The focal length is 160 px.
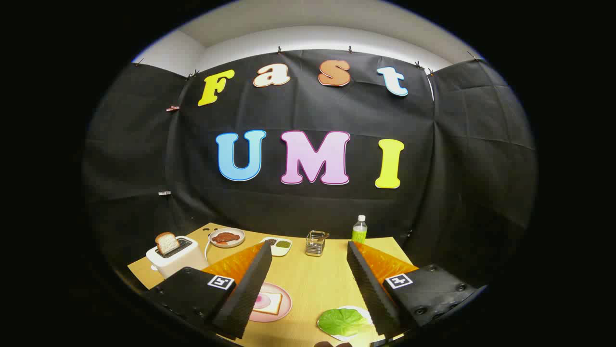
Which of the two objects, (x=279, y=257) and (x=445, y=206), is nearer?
(x=279, y=257)

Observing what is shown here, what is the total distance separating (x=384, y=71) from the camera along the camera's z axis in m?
0.810

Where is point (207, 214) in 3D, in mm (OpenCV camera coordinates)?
(-747, 278, 910)

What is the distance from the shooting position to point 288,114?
800mm

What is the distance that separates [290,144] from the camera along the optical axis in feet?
2.665

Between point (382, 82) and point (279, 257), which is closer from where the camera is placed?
point (279, 257)

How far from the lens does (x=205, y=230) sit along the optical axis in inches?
30.46

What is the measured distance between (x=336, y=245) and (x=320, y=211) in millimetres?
234

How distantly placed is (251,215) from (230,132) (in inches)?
23.14

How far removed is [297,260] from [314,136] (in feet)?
2.280

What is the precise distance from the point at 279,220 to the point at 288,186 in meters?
0.235

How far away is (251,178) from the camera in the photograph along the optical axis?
0.842 m

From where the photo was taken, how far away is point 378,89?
81.1cm

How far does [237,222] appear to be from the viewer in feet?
2.906

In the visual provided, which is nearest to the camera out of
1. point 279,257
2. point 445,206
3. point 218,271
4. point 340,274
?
point 218,271

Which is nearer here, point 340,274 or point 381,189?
point 340,274

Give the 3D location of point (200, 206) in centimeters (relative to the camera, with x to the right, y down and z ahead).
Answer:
(-80.2, 21.7, 90.4)

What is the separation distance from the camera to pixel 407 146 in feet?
2.781

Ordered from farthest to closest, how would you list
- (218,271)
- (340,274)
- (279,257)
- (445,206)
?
(445,206) → (279,257) → (340,274) → (218,271)

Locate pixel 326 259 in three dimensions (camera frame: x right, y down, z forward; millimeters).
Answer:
(58, 386, 594)

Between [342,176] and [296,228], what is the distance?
1.386ft

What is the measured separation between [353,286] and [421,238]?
792 millimetres

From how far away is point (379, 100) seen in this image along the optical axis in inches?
32.17
